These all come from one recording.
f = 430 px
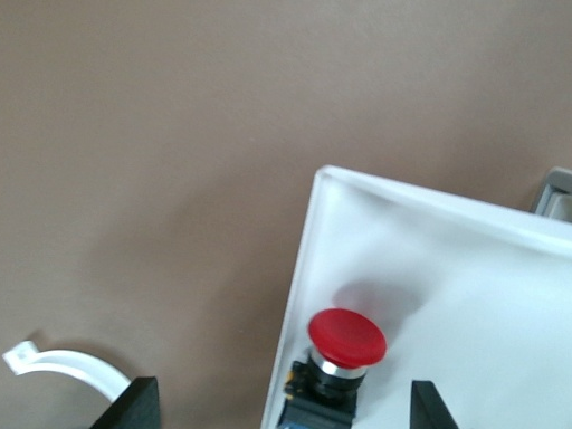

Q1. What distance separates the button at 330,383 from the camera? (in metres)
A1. 0.209 metres

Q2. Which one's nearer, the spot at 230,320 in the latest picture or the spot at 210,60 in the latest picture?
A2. the spot at 210,60 in the latest picture

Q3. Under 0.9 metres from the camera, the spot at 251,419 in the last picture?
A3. yes

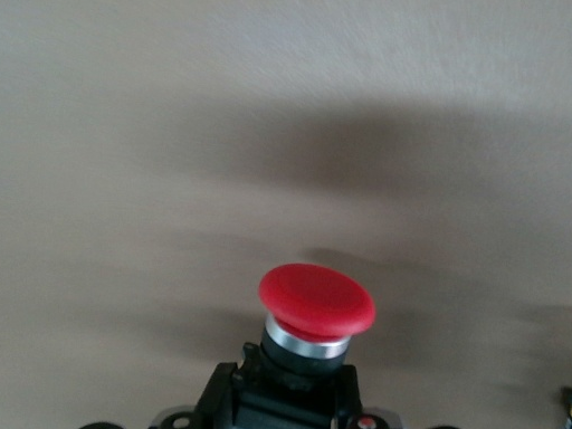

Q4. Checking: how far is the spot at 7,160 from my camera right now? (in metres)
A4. 0.201 metres

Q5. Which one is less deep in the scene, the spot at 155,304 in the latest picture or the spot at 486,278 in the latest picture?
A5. the spot at 486,278 in the latest picture

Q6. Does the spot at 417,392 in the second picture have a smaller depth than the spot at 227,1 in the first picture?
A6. yes

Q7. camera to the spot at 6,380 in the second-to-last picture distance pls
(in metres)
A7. 0.470 metres

